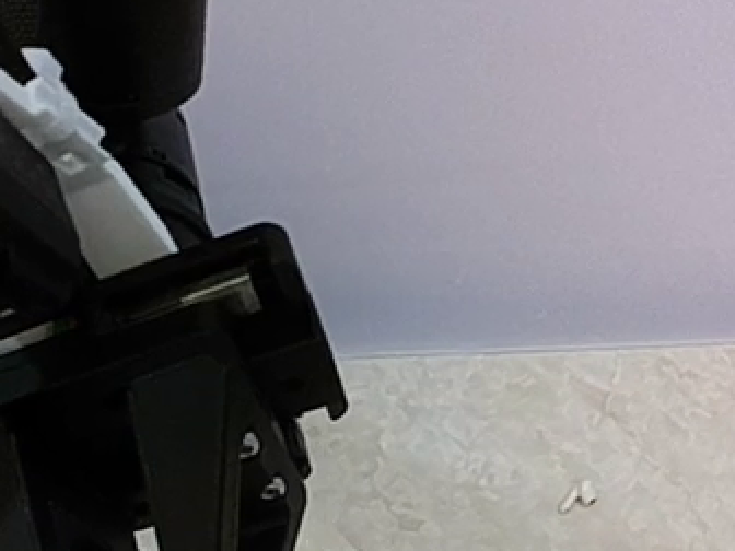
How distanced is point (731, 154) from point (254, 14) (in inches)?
16.58

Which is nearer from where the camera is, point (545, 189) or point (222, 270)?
point (222, 270)

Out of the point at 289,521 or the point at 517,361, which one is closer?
the point at 289,521

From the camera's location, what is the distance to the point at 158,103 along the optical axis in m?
0.191

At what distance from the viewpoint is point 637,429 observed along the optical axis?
0.570 meters

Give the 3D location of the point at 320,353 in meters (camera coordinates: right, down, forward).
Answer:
(-0.011, 0.018, 0.171)

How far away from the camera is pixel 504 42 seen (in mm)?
549

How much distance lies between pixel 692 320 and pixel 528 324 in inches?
6.98

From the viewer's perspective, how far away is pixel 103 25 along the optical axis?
16.8cm

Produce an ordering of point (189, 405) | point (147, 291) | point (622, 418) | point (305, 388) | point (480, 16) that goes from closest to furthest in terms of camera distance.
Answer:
1. point (189, 405)
2. point (147, 291)
3. point (305, 388)
4. point (480, 16)
5. point (622, 418)

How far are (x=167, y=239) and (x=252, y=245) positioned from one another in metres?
0.020

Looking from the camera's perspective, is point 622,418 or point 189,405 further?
point 622,418

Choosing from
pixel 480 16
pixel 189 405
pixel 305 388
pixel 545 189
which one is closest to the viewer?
pixel 189 405

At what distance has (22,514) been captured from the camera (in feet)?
0.417

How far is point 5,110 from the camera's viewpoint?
102mm

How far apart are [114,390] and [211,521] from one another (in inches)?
1.45

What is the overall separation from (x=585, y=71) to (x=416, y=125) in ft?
0.469

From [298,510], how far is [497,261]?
510 mm

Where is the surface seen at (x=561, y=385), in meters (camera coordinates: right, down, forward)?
(0.165, 0.090, 0.614)

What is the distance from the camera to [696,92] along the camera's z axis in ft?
1.895

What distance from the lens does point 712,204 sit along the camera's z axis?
63.7cm

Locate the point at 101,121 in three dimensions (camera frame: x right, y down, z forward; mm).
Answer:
(-69, -42, 186)

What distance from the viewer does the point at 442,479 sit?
530 millimetres
